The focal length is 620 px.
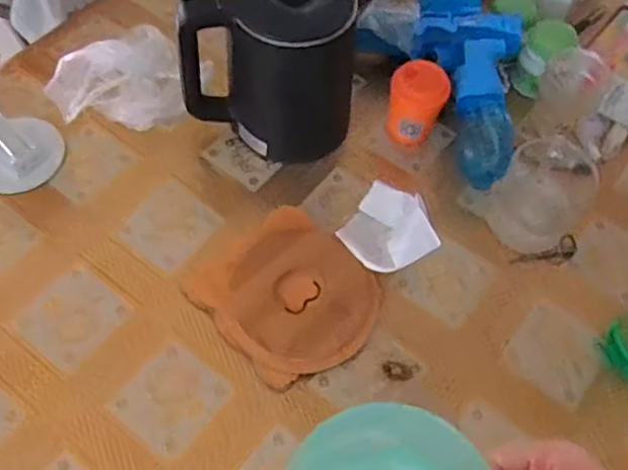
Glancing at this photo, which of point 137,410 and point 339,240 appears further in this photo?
point 339,240

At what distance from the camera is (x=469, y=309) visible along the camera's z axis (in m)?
0.589

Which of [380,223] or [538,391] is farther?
[380,223]

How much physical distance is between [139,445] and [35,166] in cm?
30.9

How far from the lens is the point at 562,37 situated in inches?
26.04

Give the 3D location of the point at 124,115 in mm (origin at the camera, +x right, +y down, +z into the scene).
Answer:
(-198, -124, 650)

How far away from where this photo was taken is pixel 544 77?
66.0 cm

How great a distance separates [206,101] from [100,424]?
32.5cm

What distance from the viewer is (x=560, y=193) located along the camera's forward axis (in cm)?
62.3

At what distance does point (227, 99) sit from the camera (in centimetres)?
65.0

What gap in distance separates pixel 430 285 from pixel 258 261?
167 mm

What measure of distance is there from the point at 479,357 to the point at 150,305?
0.305 m

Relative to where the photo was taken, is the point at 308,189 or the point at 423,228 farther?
the point at 308,189

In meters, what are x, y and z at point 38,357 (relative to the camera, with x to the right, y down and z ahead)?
(-0.242, 0.107, 0.549)

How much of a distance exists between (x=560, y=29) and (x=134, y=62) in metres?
0.458

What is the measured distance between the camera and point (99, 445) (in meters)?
0.514

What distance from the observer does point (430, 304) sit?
23.25 inches

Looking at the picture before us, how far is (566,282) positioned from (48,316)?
19.31 inches

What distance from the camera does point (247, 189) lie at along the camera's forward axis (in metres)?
0.651

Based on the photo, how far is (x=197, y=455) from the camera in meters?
0.512

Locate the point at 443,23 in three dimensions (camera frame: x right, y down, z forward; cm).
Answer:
(14.1, -23.0, 67.9)
